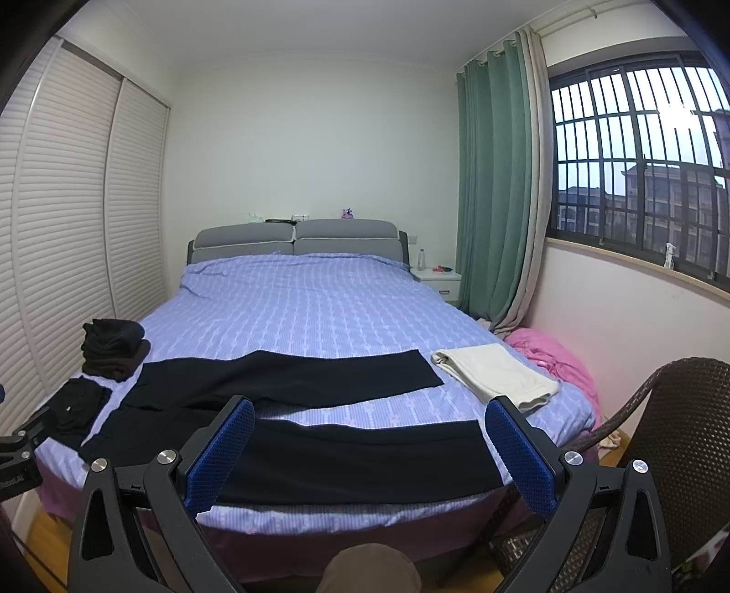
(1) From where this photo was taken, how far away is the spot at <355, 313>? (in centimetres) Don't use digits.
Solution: One hundred eighteen centimetres
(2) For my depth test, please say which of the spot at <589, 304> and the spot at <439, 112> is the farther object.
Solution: The spot at <439, 112>
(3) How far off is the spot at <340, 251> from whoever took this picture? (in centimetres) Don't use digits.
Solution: Two hundred seventeen centimetres
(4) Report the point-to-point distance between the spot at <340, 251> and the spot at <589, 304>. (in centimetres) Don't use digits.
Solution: One hundred seventy-nine centimetres
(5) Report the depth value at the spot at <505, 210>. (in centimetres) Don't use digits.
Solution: One hundred seventy-nine centimetres
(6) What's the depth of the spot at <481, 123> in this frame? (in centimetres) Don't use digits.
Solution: One hundred eighty-four centimetres
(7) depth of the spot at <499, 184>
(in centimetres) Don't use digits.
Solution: One hundred seventy-eight centimetres
